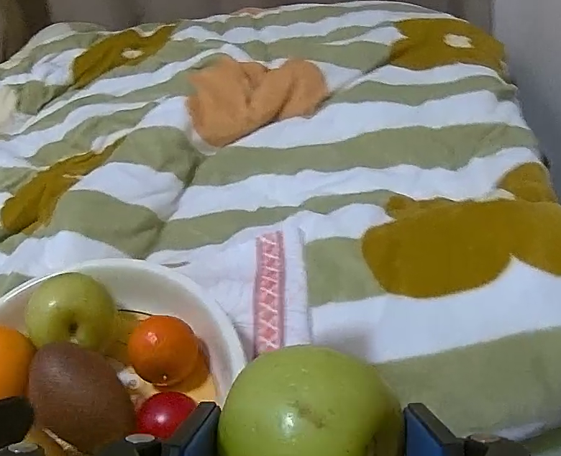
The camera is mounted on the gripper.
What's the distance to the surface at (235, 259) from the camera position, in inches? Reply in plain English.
In this image, the depth of the surface at (235, 259) is roughly 14.1 in.

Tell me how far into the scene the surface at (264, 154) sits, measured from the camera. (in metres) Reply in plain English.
In camera coordinates, the surface at (264, 154) has a depth of 0.758 m.

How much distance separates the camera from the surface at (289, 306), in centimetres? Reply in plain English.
Seen from the camera, the surface at (289, 306) lies at a depth of 31.0 cm.

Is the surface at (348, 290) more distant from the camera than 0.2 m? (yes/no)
yes

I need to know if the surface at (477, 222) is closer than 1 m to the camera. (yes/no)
yes

